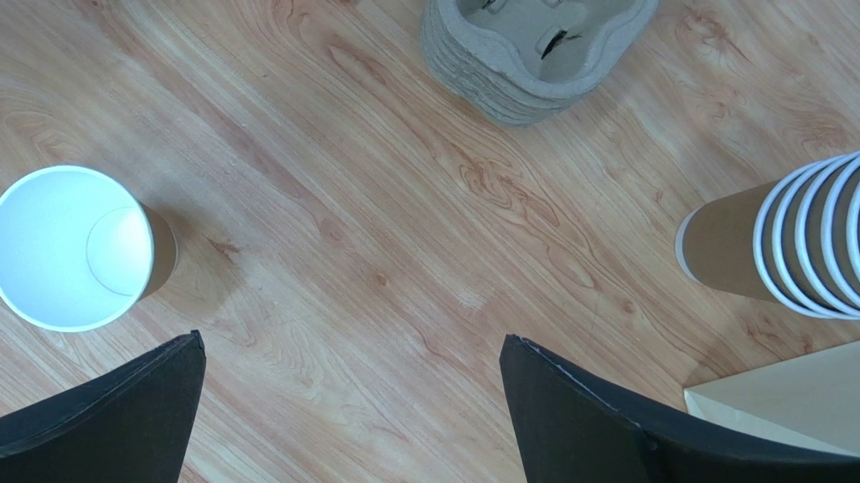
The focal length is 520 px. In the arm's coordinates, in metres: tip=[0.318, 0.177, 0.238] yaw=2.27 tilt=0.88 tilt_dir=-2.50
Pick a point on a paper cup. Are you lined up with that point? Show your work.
Paper cup: at (80, 246)
Going straight down, the gripper lands at: (335, 309)
Gap right in the picture: about -0.174 m
Gap up in the picture: about 0.045 m
Picture right, in the arm's axes = (cos(yaw), sin(yaw)) = (cos(2.27), sin(2.27)) = (-0.644, 0.765)
Picture up, in the arm's axes = (-sin(yaw), cos(yaw)) = (-0.765, -0.644)
Move = gap right * picture right + gap up * picture up = -0.174 * (-0.644, 0.765) + 0.045 * (-0.765, -0.644) = (0.078, -0.162) m
Goal = tip + move = (0.318, 0.177) + (0.078, -0.162) = (0.396, 0.015) m
Distance to move = sqrt(0.078^2 + (-0.162)^2) = 0.180 m
Lined up (within 0.02 m)? 0.180 >= 0.02, so no
